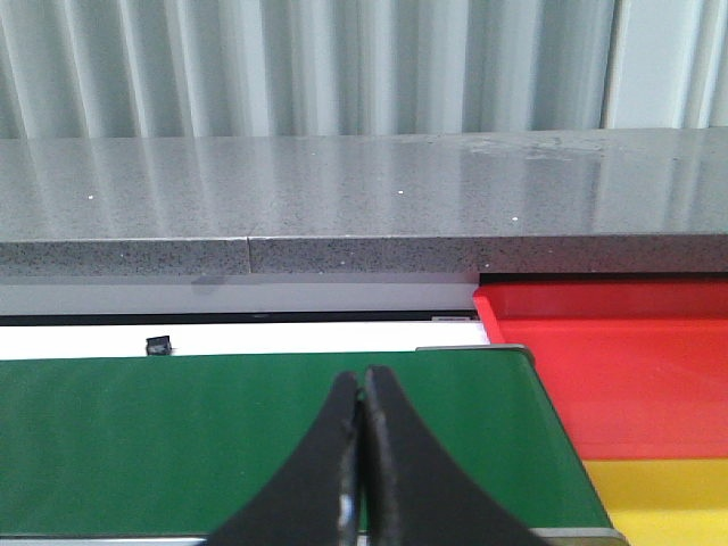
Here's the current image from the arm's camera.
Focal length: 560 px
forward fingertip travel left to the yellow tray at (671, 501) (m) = 0.162
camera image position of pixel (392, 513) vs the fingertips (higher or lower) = lower
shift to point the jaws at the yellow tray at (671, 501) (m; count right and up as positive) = (0.177, -0.176)
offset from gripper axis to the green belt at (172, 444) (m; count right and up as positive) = (-0.104, -0.126)
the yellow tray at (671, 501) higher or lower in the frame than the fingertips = lower
